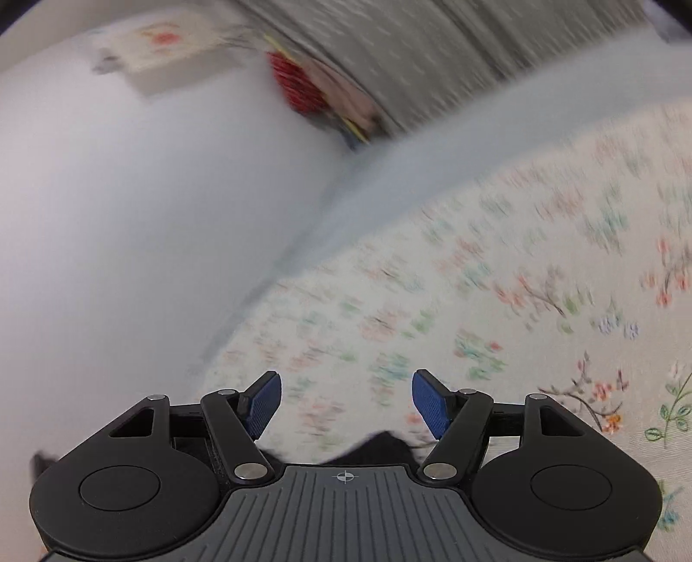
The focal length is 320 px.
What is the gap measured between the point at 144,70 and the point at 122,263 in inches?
42.58

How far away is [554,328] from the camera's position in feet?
0.528

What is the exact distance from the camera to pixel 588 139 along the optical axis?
0.839 ft

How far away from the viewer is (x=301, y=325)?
436 mm

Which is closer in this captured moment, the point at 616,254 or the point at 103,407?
the point at 616,254

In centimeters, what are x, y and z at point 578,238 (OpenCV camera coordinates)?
(16.5, -4.3, 19.0)

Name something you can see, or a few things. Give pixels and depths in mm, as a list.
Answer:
- black pants (381, 447): 193 mm
- bedspread (475, 302): 230 mm
- white wall (129, 215): 1123 mm

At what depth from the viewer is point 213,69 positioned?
1488 millimetres

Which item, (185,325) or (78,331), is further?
(185,325)

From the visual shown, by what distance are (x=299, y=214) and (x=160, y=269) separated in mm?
821

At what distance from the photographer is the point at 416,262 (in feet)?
1.111

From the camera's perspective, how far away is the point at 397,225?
45.2 centimetres

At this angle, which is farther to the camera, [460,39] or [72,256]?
[460,39]

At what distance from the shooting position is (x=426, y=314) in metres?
0.264

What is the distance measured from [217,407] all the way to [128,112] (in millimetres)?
1760

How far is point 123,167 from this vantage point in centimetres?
111.1

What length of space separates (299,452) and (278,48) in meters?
2.375

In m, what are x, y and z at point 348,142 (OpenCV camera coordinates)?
(-0.005, -1.119, 2.132)
